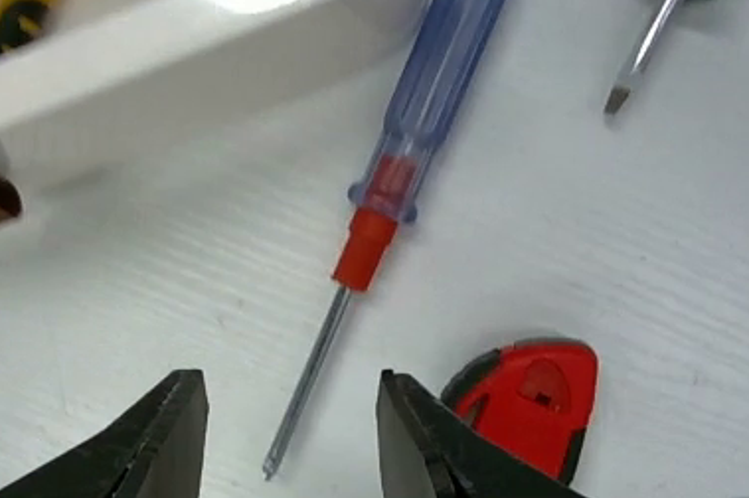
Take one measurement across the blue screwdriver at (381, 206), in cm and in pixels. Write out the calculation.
Actual span ≈ 1.9 cm
Endpoints: (350, 193), (412, 219)
Span in pixels = sqrt((412 - 350)^2 + (219 - 193)^2) = 67 px
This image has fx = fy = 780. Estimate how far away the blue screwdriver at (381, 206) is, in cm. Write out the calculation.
Depth = focal length * actual span / span in pixels = 780 * 1.9 / 67 = 22.1 cm
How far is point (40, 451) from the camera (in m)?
0.24
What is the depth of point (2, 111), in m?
0.16
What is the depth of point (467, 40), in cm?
20.7
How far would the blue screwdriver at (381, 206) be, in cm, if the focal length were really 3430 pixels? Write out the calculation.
Depth = focal length * actual span / span in pixels = 3430 * 1.9 / 67 = 97.3 cm
